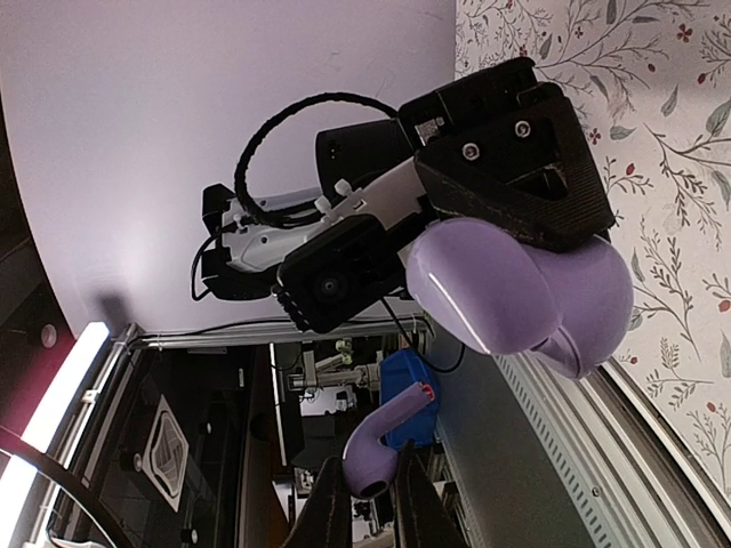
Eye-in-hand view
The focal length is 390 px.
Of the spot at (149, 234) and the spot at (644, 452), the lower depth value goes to the spot at (644, 452).
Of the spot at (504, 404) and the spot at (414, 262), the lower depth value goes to the spot at (414, 262).
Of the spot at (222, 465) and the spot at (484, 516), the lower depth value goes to the spot at (484, 516).
